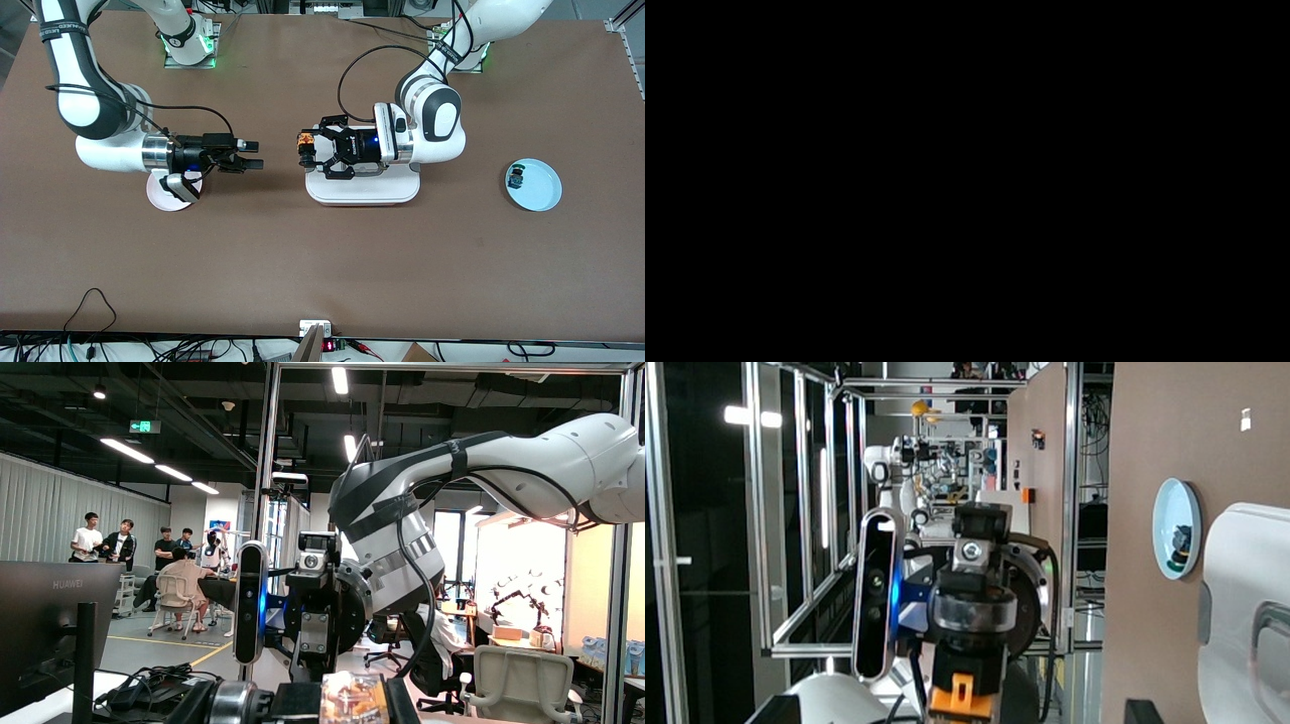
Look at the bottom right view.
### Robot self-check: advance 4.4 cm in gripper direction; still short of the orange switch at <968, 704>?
Yes.

